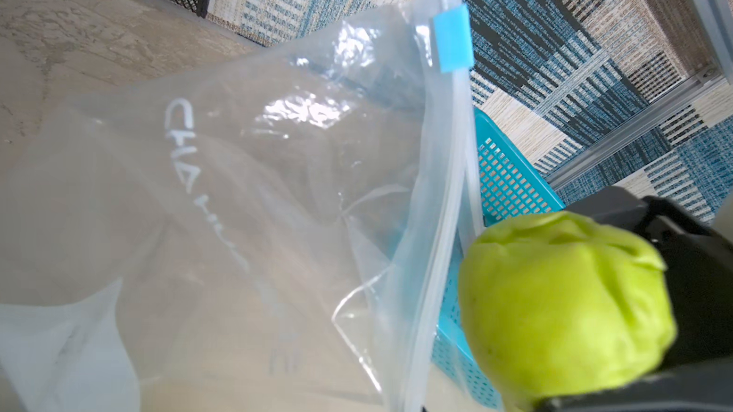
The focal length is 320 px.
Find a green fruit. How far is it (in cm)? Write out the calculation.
Location: (564, 300)
Opposite edges: (477, 363), (662, 259)
Apparent span = sqrt((662 - 477)**2 + (363 - 259)**2) = 212 px
Actual span ~ 6.3 cm
Depth = focal length * actual span / apparent span = 320 * 6.3 / 212 = 9.5 cm
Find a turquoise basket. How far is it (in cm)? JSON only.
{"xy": [517, 192], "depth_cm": 52.8}
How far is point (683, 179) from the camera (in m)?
0.647
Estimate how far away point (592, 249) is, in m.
0.094
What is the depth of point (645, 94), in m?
0.659
